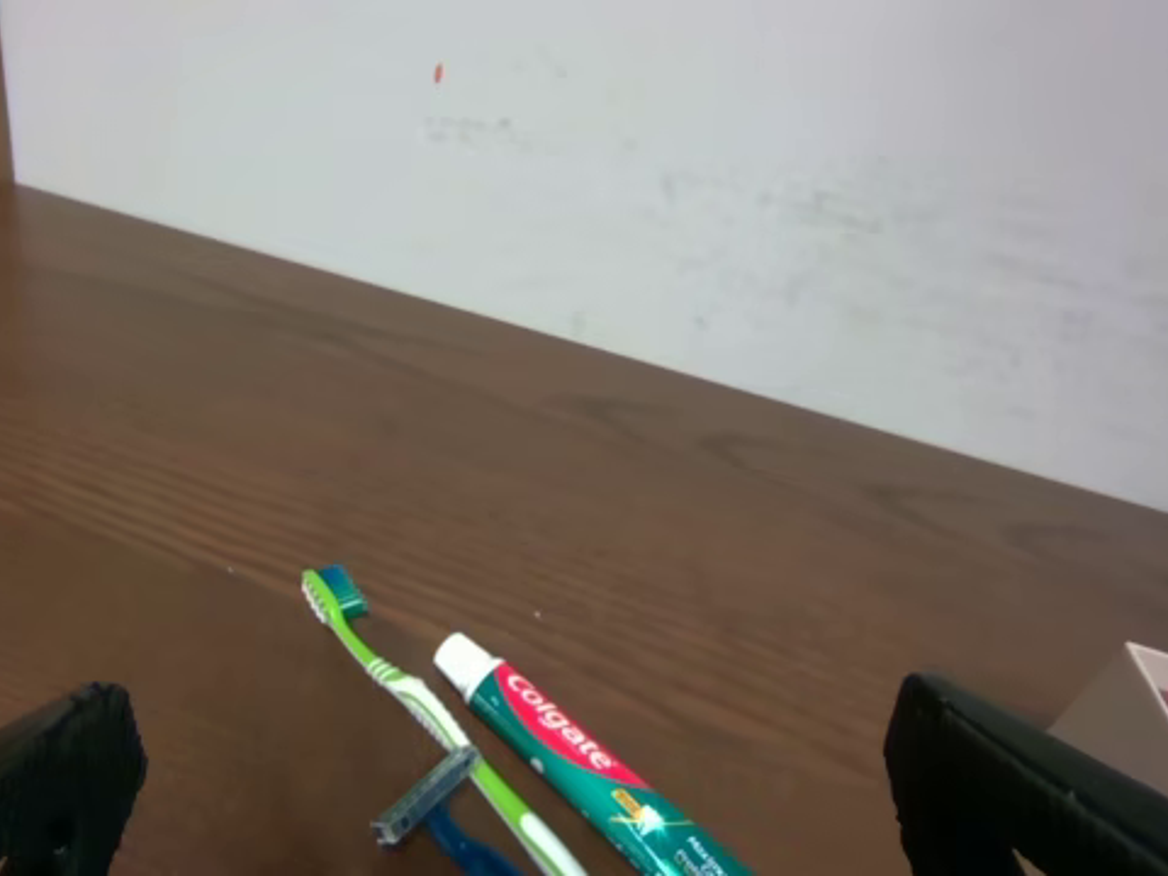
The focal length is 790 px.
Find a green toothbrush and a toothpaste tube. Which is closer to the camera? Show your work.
Green toothbrush: pixel (329, 587), depth ≈ 33.0 cm
Toothpaste tube: pixel (648, 835), depth ≈ 25.8 cm
Depths: 25.8 < 33.0
Closer to the camera: toothpaste tube
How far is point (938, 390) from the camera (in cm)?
58.1
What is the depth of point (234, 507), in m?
0.380
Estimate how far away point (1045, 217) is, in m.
0.512
